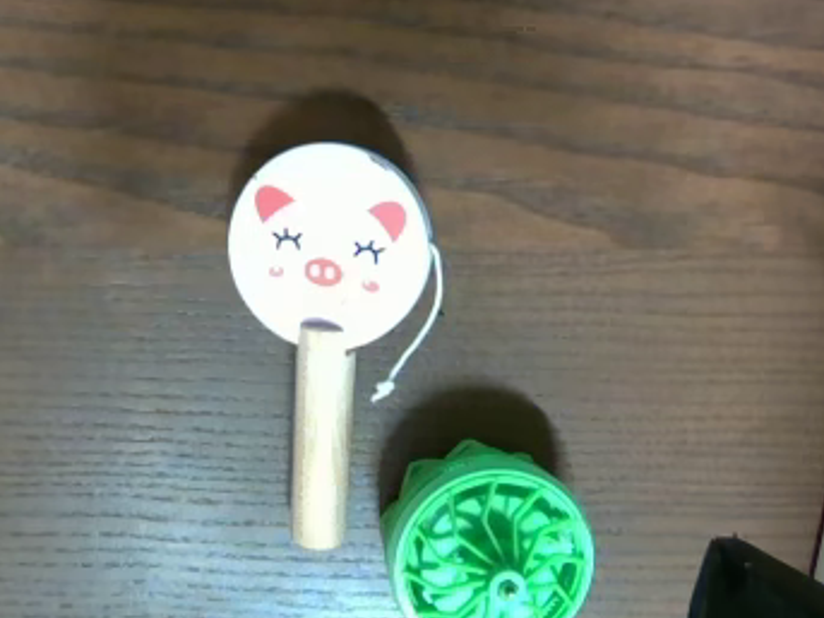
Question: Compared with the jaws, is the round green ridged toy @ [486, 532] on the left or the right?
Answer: With respect to the fingers, the round green ridged toy @ [486, 532] is located on the right.

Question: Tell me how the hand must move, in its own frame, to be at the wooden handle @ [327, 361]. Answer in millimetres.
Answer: Using the gripper's own axes, the move from the fingertips to the wooden handle @ [327, 361] is 5 millimetres to the right, 24 millimetres down and 95 millimetres forward.

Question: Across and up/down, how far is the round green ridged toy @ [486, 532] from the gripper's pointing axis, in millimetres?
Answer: In the end effector's frame, pointing the fingers straight at the round green ridged toy @ [486, 532] calls for a shift of 44 millimetres to the right and 62 millimetres down.

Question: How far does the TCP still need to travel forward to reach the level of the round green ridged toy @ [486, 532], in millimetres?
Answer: The forward distance from the fingertips along the tool axis to the round green ridged toy @ [486, 532] is 76 millimetres.

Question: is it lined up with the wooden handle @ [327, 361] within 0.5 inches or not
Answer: nope

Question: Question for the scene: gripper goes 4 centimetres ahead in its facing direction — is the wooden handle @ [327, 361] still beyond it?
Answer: yep

